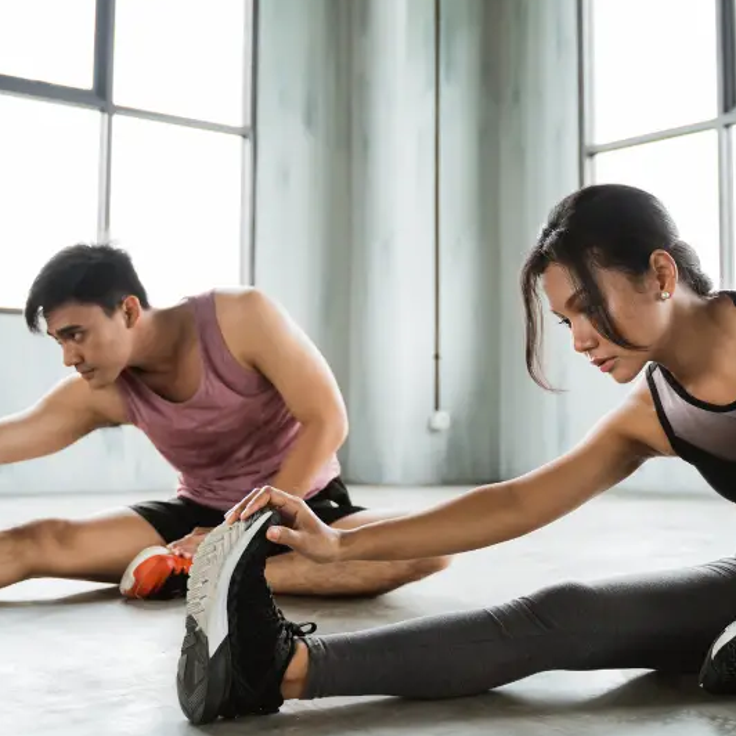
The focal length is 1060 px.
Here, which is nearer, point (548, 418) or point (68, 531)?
point (68, 531)

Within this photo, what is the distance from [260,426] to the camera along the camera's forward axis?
226 cm

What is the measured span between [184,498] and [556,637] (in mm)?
1211

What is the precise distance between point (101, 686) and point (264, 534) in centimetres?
40

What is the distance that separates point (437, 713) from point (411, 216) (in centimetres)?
496

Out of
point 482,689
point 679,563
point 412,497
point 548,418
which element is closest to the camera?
point 482,689

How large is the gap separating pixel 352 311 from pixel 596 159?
5.43 ft

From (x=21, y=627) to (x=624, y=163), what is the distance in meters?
4.62

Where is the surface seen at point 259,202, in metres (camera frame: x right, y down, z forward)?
(-0.61, -0.94, 6.02)

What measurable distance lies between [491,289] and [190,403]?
4333 mm

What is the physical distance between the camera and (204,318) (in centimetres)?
220

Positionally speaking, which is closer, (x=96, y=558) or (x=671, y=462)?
(x=96, y=558)

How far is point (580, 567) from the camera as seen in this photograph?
2701mm

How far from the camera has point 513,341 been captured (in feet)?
20.4

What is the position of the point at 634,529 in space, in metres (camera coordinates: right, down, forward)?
(0.92, 0.55, 3.61)

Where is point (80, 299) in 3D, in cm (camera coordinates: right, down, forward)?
(-55, -13, 206)

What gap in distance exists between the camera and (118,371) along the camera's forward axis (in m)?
2.14

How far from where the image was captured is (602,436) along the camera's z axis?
1.48m

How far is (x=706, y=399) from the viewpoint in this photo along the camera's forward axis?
4.51ft

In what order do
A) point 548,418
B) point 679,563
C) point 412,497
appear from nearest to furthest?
point 679,563, point 412,497, point 548,418

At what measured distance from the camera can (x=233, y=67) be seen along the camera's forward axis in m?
6.05

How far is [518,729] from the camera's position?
1245mm

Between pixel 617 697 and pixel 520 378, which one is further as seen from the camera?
pixel 520 378
